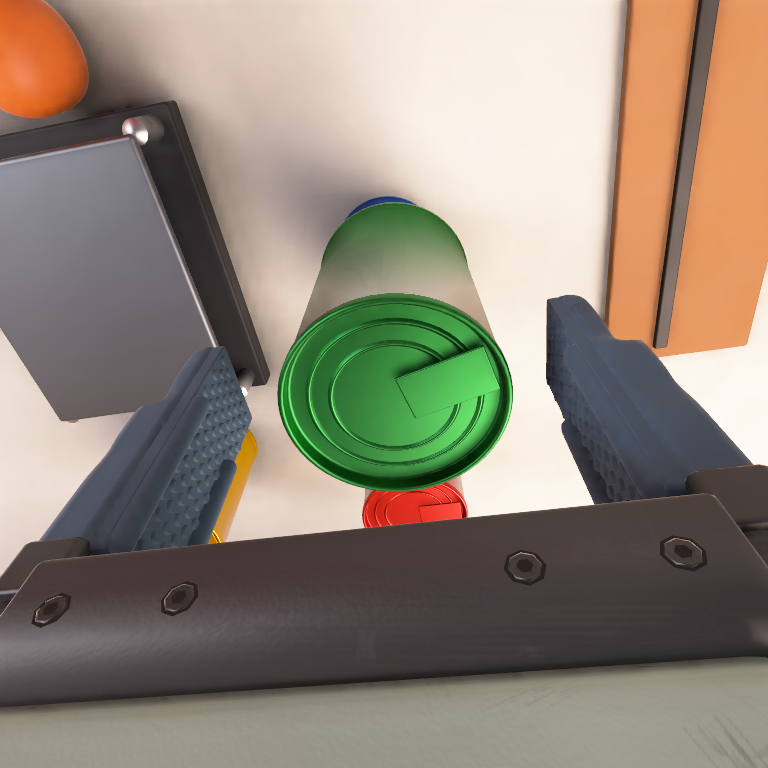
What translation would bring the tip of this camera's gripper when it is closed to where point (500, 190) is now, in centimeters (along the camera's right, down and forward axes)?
(6.5, -10.3, 12.8)

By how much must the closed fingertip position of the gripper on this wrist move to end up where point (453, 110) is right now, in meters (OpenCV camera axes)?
(0.035, -0.136, 0.107)

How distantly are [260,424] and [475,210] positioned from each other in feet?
0.70

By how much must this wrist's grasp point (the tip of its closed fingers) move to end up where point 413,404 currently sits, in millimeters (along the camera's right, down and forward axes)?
(7, 12, -21)

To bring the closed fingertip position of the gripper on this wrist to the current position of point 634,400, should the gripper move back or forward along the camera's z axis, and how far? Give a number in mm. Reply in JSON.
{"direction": "back", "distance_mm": 58}

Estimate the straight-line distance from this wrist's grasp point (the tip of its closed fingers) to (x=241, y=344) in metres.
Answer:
0.19

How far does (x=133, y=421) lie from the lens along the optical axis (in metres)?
0.12

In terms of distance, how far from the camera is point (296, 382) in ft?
0.43

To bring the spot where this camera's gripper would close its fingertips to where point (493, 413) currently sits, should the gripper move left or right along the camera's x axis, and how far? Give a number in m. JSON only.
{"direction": "right", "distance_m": 0.029}

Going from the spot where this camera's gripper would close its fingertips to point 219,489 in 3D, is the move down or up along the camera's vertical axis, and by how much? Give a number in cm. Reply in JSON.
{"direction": "down", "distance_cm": 3.4}

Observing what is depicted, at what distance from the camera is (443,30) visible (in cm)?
24.2

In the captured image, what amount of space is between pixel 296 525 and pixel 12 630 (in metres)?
0.38

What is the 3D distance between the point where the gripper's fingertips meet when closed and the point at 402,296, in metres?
0.04

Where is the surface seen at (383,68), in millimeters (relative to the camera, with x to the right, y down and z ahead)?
(0, -159, 251)

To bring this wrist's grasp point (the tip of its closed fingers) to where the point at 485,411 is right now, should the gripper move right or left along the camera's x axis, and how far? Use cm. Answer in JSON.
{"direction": "right", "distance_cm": 2.6}

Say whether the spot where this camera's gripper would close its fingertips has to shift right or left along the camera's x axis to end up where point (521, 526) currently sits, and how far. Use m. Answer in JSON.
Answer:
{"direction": "right", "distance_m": 0.016}

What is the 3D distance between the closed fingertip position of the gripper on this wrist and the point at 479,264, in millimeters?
175

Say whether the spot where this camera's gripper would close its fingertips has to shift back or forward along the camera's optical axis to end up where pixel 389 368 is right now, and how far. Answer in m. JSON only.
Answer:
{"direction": "back", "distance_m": 0.025}

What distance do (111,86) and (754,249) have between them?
0.36 meters

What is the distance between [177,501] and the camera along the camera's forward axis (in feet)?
0.37
